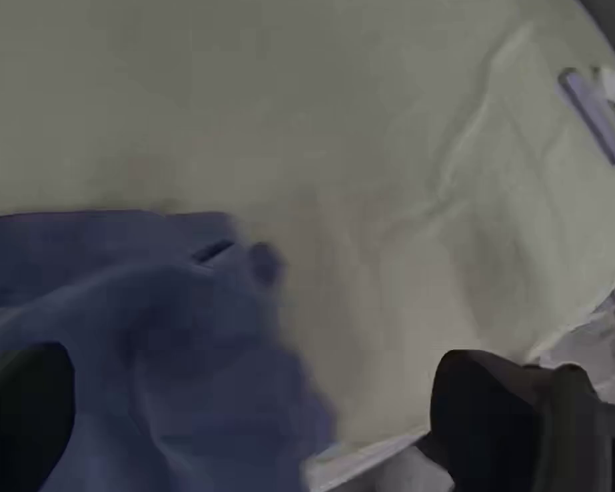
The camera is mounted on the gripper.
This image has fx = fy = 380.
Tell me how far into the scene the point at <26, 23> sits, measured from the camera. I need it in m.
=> Roughly 0.198 m from the viewpoint.
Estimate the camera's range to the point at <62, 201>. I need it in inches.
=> Roughly 7.2 in from the viewpoint.
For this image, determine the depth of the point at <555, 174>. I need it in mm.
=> 369 mm.
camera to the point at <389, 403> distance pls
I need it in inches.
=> Close to 9.0 in.
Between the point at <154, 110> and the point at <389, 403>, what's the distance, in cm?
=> That's roughly 24.1 cm.
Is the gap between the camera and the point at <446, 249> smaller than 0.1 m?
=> nope
